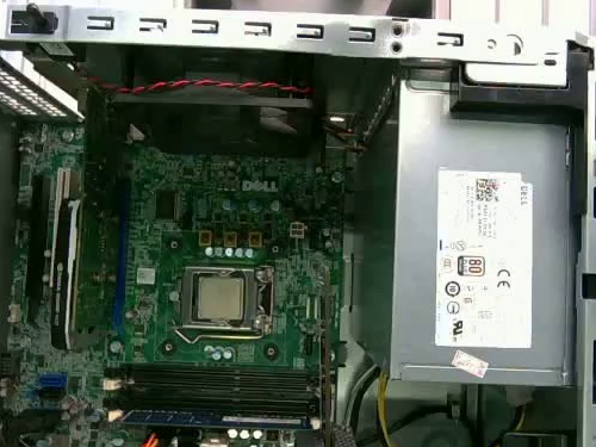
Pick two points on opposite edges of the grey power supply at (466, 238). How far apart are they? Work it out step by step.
Actual span ≈ 11.6 cm
Edge pixels: (463, 380), (469, 119)
Span in the image = sqrt((469 - 463)^2 + (380 - 119)^2) = 261 px
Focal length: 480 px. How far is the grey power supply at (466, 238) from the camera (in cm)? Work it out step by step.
Distance = focal length * actual span / span in the image = 480 * 11.6 / 261 = 21.3 cm
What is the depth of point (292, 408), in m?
0.337
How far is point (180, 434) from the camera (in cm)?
32.3
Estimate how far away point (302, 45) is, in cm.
19.8
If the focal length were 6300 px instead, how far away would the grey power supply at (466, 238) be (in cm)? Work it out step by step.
Distance = focal length * actual span / span in the image = 6300 * 11.6 / 261 = 280.0 cm
